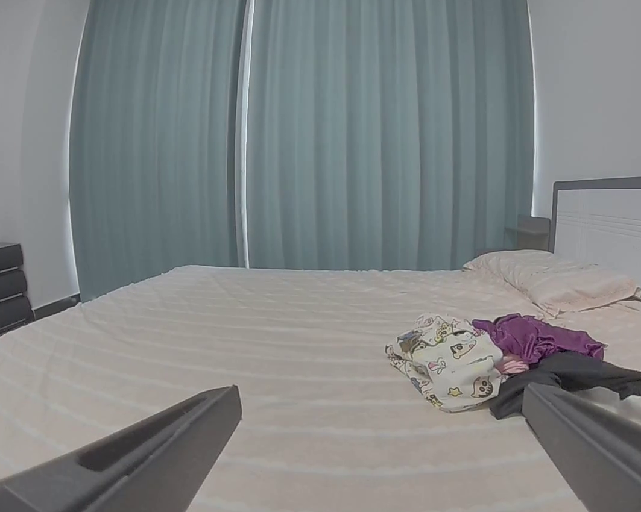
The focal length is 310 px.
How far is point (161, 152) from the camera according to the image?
1965 millimetres

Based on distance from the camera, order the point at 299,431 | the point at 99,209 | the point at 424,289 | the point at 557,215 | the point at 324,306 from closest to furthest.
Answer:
the point at 299,431 → the point at 324,306 → the point at 424,289 → the point at 557,215 → the point at 99,209

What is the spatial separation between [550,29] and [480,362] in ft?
6.073

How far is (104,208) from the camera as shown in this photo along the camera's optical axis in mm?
2128

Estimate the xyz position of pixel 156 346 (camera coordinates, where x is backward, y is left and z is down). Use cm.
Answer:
(-77.1, 42.8, 23.2)

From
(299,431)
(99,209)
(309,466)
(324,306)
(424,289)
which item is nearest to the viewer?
(309,466)

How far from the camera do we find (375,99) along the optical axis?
1.674 m

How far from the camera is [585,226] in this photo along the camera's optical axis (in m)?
1.047

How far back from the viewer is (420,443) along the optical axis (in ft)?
1.375

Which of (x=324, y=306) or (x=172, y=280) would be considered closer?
(x=324, y=306)

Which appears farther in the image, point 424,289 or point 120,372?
point 424,289

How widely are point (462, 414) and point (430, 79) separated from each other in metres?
1.775

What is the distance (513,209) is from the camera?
1677 millimetres

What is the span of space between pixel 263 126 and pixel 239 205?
0.504 metres

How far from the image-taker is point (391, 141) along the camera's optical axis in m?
1.706

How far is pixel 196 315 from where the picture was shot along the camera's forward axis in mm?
991

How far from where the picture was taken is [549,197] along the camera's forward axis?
141.0cm

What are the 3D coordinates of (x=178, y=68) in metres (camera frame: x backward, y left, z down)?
(-1.840, 0.990, -1.217)

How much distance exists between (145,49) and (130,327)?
2.044 meters

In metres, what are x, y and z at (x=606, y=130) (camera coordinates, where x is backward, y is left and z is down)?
(-0.873, -1.137, -0.507)

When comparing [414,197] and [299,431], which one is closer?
[299,431]

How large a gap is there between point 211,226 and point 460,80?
70.04 inches

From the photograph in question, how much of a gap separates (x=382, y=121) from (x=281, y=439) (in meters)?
1.684
